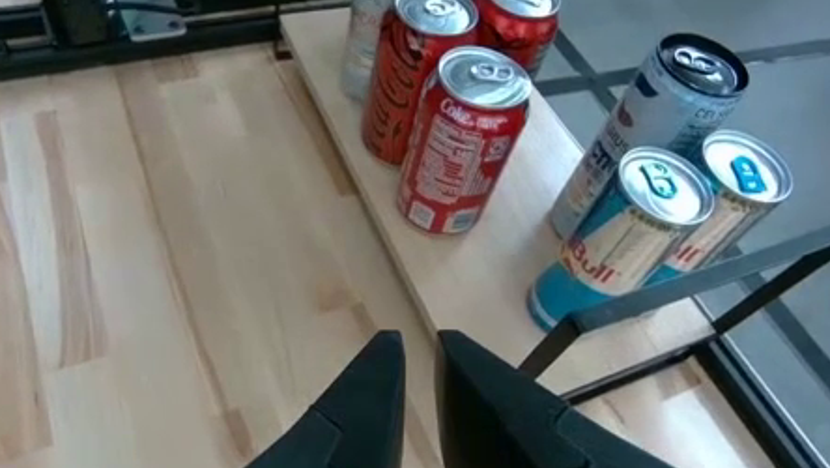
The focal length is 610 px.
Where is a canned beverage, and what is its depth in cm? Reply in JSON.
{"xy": [470, 122], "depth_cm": 35.1}
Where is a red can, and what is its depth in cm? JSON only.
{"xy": [432, 17], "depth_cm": 38.3}
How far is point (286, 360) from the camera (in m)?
0.42
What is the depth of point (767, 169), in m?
0.34
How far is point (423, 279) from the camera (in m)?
0.42
